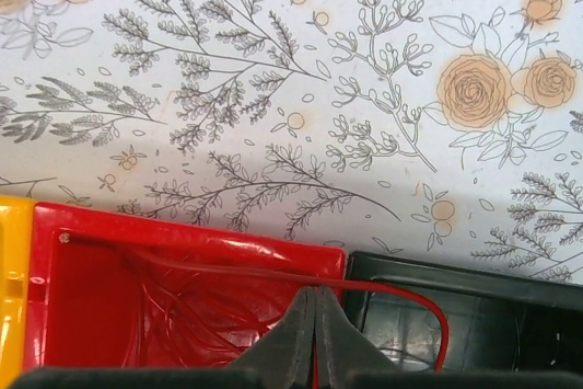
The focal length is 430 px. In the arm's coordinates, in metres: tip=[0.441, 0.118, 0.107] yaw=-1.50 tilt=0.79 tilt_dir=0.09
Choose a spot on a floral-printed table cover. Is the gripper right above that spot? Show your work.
Floral-printed table cover: at (470, 121)
Spot straight below the gripper: (321, 262)
Gap right in the picture ≈ 0.081 m
Gap up in the picture ≈ 0.077 m
Picture right, in the arm's axes = (cos(yaw), sin(yaw)) = (cos(-1.50), sin(-1.50)) = (0.071, -0.997)
Picture up, in the arm's axes = (-sin(yaw), cos(yaw)) = (0.997, 0.071)
Move = gap right × picture right + gap up × picture up = 0.081 × (0.071, -0.997) + 0.077 × (0.997, 0.071) = (0.083, -0.075) m
Goal = tip + move = (0.441, 0.118) + (0.083, -0.075) = (0.524, 0.043) m
Length of the move = √(0.083² + (-0.075)²) = 0.112 m
Lined up (within 0.02 m)? 0.112 ≥ 0.02, so no
